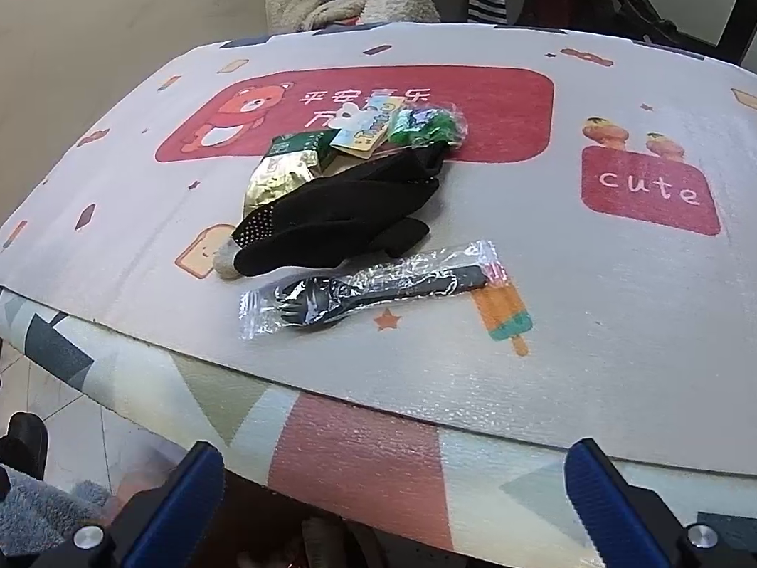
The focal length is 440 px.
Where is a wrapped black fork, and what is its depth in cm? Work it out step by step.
Pixel: (368, 294)
Edge pixels: (239, 315), (502, 265)
Size in the image = √((502 - 239)² + (315 - 265)²) = 268 px
Physical size ≈ 14.3 cm
Distance = focal length × physical size / size in the image = 440 × 14.3 / 268 = 23.5 cm
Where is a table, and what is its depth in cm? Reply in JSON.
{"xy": [681, 312], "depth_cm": 18.4}
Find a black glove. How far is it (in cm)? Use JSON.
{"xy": [339, 212], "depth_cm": 21.9}
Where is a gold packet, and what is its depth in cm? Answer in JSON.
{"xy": [279, 176], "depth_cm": 26.4}
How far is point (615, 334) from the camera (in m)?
0.185
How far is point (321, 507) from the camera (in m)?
0.176
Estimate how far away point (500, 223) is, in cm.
23.7
